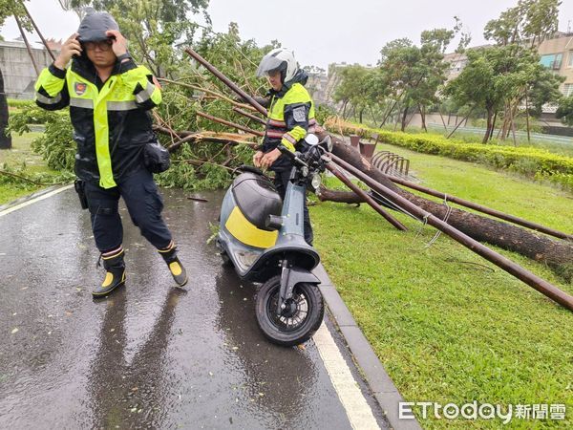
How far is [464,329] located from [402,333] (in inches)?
21.8

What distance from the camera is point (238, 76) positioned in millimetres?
7305

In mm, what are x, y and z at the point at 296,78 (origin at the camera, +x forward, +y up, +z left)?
(3318, 1234, -91)

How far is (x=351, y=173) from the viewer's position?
455 centimetres

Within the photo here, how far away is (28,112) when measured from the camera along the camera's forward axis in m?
7.62

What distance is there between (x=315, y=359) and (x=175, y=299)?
1348mm

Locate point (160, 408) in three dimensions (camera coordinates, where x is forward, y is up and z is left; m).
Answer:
(2.05, -1.09, 0.70)

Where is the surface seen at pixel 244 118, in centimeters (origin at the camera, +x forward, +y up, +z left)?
(710, 186, 81)

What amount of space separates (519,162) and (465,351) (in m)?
12.4

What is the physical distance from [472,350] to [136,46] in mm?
9324

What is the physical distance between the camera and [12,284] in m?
3.23

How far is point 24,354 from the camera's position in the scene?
2.40m

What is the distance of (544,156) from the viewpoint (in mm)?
12828

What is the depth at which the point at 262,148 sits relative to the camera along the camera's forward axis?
12.4ft

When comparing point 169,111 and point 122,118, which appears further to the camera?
point 169,111

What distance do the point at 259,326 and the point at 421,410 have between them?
120 centimetres

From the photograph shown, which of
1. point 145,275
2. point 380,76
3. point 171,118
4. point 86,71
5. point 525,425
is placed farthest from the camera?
point 380,76

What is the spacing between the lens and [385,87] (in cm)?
2712

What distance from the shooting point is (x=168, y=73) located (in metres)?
8.09

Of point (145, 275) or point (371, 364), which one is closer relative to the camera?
point (371, 364)

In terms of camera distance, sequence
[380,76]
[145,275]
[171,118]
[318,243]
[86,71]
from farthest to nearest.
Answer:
[380,76], [171,118], [318,243], [145,275], [86,71]

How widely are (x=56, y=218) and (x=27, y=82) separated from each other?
3043 cm
